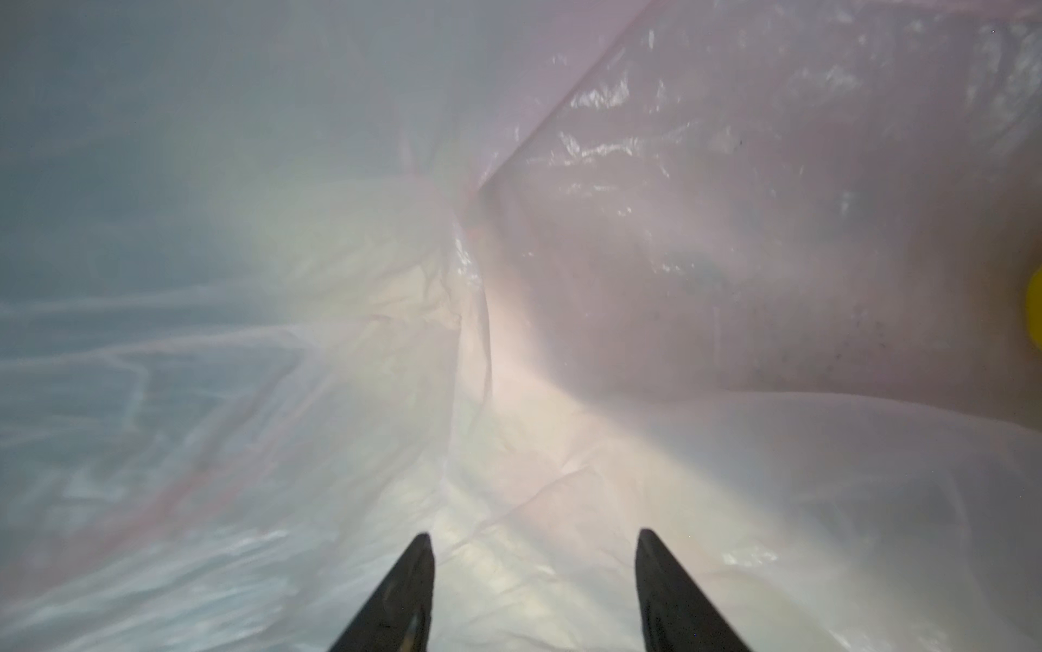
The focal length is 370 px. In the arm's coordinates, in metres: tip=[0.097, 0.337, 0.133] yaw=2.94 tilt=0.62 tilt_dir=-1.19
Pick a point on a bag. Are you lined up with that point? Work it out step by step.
Bag: at (732, 255)
Where the gripper would land, going straight down: (604, 441)
Gap right in the image ≈ 0.066 m
Gap up in the image ≈ 0.094 m
Image right, in the arm's axes = (cos(yaw), sin(yaw)) = (cos(2.94), sin(2.94)) = (-0.980, 0.200)
Image up, in the arm's axes = (-sin(yaw), cos(yaw)) = (-0.200, -0.980)
Move = gap right × image right + gap up × image up = 0.066 × (-0.980, 0.200) + 0.094 × (-0.200, -0.980) = (-0.083, -0.079) m
Target = tip + move = (0.097, 0.337) + (-0.083, -0.079) = (0.014, 0.258) m
Distance to move = √((-0.083)² + (-0.079)²) = 0.115 m
Lined up (within 0.02 m)? 0.115 ≥ 0.02, so no
